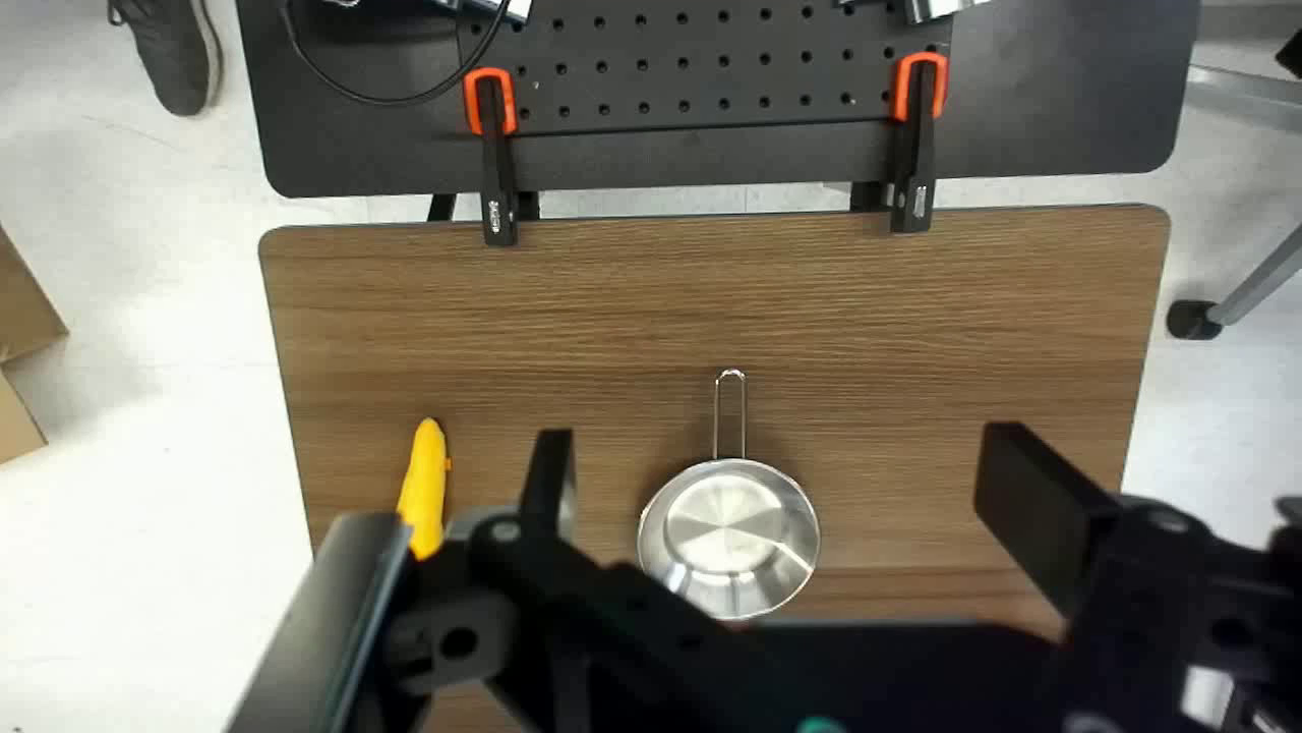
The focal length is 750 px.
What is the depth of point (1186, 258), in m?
1.162
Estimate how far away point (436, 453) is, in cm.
53.7
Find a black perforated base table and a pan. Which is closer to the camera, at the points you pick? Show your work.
Black perforated base table: at (701, 92), depth ≈ 45.2 cm
Pan: at (727, 525), depth ≈ 57.6 cm
Depths: 45.2 < 57.6
Closer: black perforated base table
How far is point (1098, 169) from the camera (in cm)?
47.7
